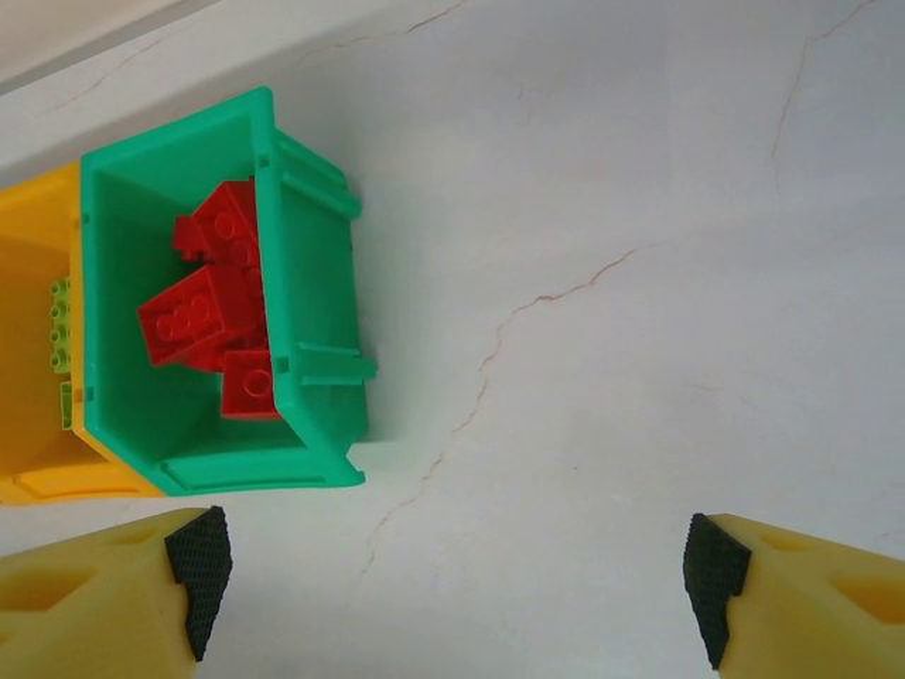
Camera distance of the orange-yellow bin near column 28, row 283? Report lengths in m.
0.356 meters.
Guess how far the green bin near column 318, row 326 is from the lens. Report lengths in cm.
25.4 centimeters.
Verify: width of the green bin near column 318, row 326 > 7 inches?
No.
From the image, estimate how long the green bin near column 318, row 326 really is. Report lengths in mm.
186 millimeters.
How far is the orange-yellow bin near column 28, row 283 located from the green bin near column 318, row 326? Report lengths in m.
0.237 meters.
